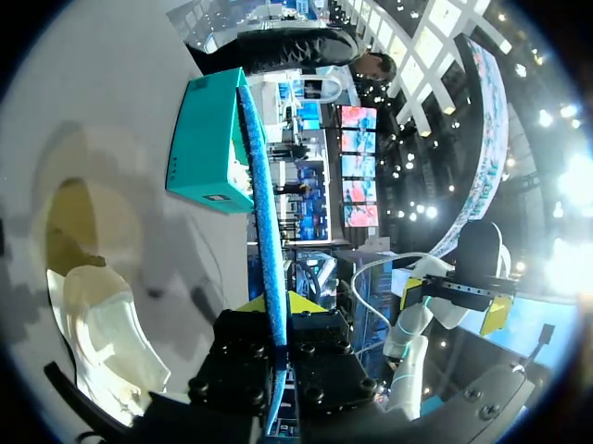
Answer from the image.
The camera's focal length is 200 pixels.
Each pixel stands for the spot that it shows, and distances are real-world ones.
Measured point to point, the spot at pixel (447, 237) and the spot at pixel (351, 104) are 5.62 metres apart.
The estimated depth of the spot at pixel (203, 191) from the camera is 0.36 metres.
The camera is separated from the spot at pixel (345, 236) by 6.50 metres.
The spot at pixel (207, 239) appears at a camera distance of 0.52 metres.
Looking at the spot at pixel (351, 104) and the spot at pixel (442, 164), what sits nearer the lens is the spot at pixel (442, 164).
